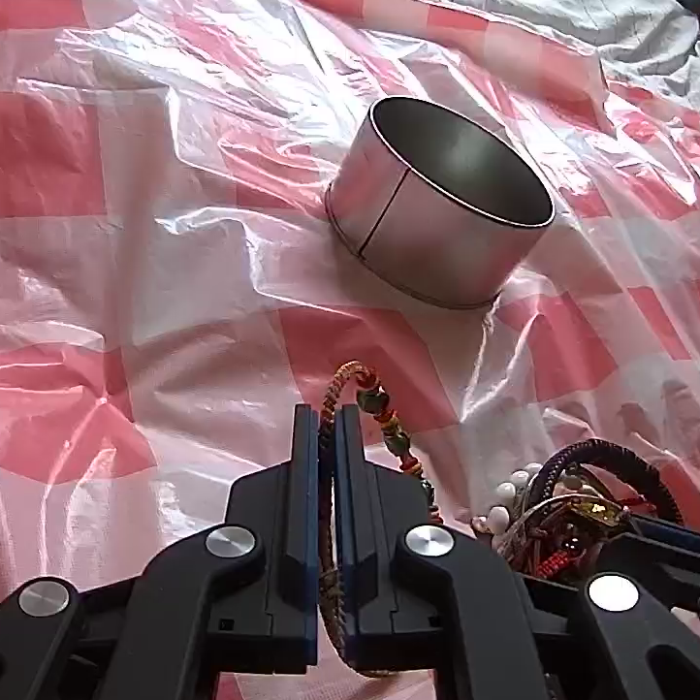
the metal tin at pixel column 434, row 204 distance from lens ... 9.1 inches
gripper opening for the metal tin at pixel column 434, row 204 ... 3.5 inches
